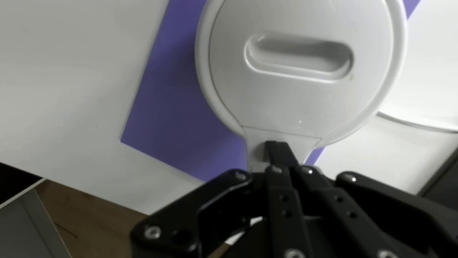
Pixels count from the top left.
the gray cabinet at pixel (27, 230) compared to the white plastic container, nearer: The white plastic container.
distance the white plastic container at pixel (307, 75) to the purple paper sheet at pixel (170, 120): 24.5 cm.
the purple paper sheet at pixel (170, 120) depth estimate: 36.0 cm.
